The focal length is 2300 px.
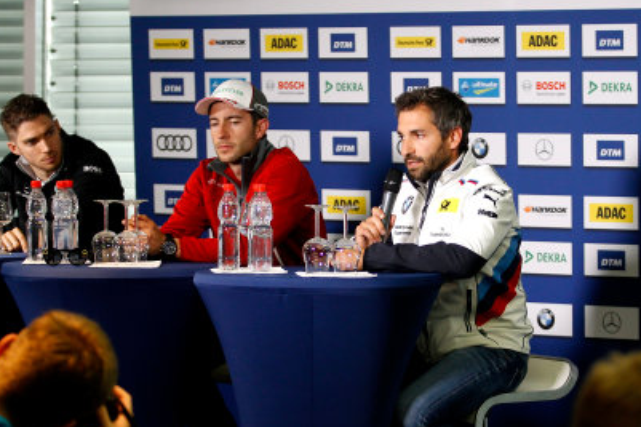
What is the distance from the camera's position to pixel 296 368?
674 cm

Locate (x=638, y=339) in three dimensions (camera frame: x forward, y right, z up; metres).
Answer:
(9.52, 1.32, -0.52)

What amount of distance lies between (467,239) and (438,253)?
24 centimetres

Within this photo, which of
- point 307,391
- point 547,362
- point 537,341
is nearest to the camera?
point 307,391

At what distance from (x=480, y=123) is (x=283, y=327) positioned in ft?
10.9

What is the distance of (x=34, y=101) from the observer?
9.27 meters

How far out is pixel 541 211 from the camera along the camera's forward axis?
9.76 metres

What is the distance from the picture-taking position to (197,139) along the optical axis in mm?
10614

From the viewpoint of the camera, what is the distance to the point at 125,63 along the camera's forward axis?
39.7ft

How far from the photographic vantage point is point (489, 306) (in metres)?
7.91

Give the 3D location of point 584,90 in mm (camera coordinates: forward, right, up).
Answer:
(9603, 1102, 515)

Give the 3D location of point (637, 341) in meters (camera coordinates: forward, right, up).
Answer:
(9.54, 1.32, -0.53)

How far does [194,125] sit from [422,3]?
1290mm

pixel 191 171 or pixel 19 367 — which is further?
pixel 191 171

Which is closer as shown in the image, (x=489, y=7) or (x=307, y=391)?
(x=307, y=391)

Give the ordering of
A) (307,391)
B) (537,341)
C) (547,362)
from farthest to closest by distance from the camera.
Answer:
(537,341), (547,362), (307,391)

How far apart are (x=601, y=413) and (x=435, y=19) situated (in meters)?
6.99

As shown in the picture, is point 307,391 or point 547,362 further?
point 547,362

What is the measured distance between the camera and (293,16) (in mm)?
10409

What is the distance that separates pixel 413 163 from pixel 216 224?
4.63 feet

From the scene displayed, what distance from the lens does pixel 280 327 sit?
22.0 ft

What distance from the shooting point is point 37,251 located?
27.3 feet

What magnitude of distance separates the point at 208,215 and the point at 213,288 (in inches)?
105
